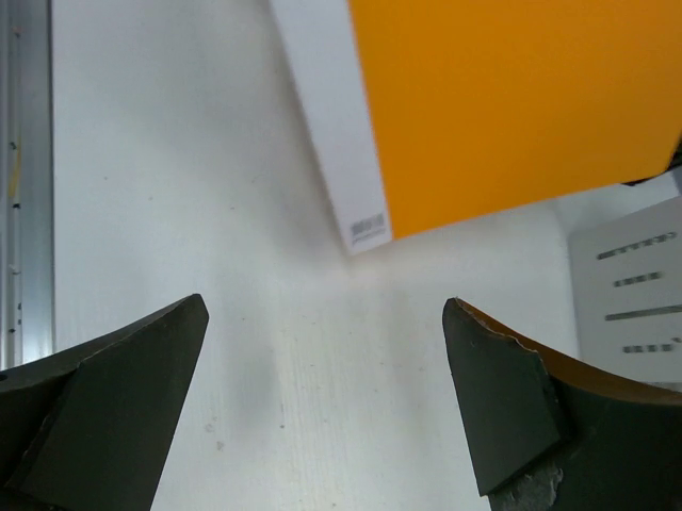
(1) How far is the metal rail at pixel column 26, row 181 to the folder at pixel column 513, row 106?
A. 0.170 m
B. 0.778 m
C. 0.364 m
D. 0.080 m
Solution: C
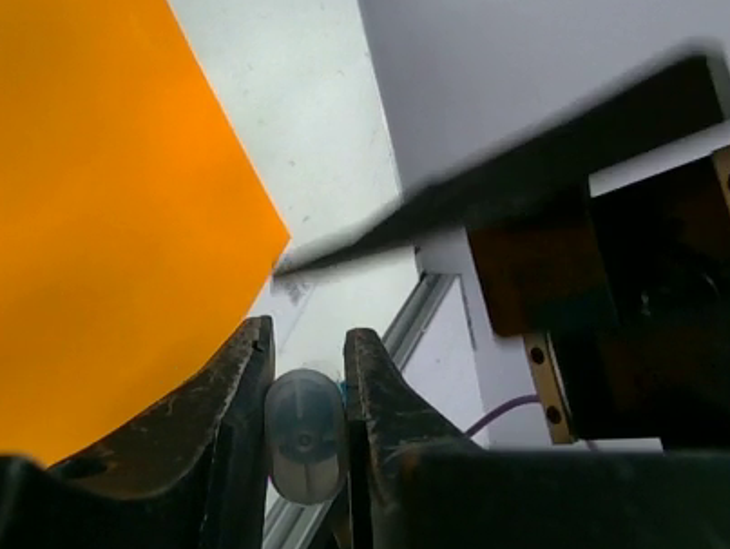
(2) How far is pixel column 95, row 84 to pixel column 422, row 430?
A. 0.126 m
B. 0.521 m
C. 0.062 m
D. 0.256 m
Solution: D
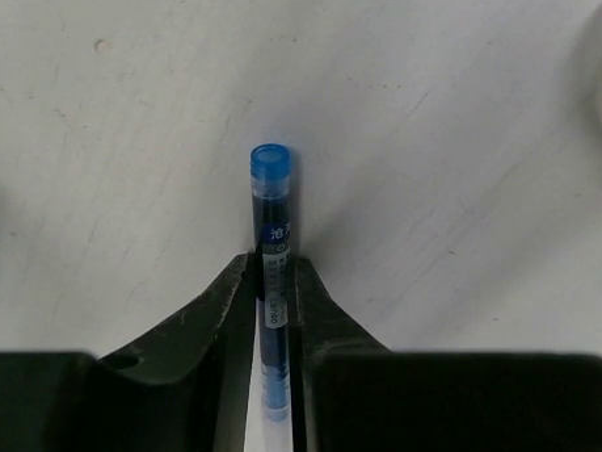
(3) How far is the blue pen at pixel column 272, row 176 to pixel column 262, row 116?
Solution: 0.014 m
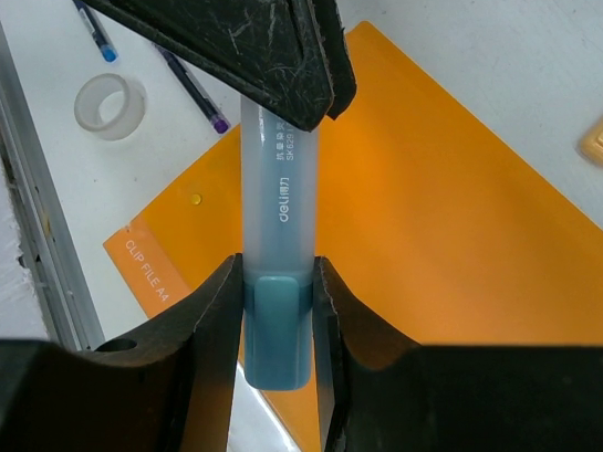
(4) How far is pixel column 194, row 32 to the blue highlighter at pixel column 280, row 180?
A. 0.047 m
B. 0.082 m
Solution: A
